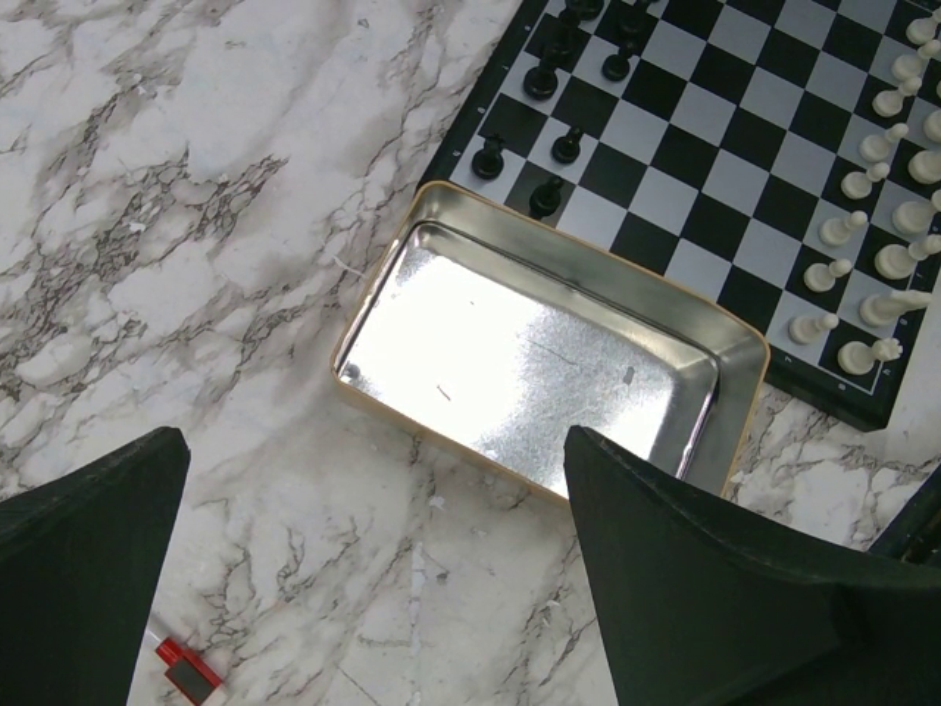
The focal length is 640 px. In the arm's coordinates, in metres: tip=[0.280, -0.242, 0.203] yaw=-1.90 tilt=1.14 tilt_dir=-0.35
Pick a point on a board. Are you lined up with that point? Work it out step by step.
Board: at (725, 133)
Spot straight below the gripper: (370, 494)
Error right in the picture: about 0.204 m
Error up in the picture: about 0.205 m
Picture right, in the arm's axes = (cos(yaw), sin(yaw)) = (cos(-1.90), sin(-1.90)) = (-0.323, -0.946)
Picture up, in the arm's axes = (-sin(yaw), cos(yaw)) = (0.946, -0.323)
Move = error right * picture right + error up * picture up = 0.204 * (-0.323, -0.946) + 0.205 * (0.946, -0.323) = (0.128, -0.259) m
New position = tip + move = (0.280, -0.242) + (0.128, -0.259) = (0.408, -0.501) m
Length of the move = sqrt(0.128^2 + (-0.259)^2) = 0.289 m
Lined up (within 0.02 m)? 0.289 >= 0.02, so no
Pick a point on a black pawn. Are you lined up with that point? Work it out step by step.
Black pawn: at (487, 161)
Spot straight below the gripper: (370, 494)
Error right in the picture: about 0.062 m
Error up in the picture: about 0.178 m
Picture right, in the arm's axes = (cos(yaw), sin(yaw)) = (cos(-1.90), sin(-1.90)) = (-0.323, -0.946)
Picture up, in the arm's axes = (-sin(yaw), cos(yaw)) = (0.946, -0.323)
Move = error right * picture right + error up * picture up = 0.062 * (-0.323, -0.946) + 0.178 * (0.946, -0.323) = (0.148, -0.116) m
New position = tip + move = (0.280, -0.242) + (0.148, -0.116) = (0.428, -0.358) m
Length of the move = sqrt(0.148^2 + (-0.116)^2) = 0.188 m
Lined up (within 0.02 m)? 0.188 >= 0.02, so no
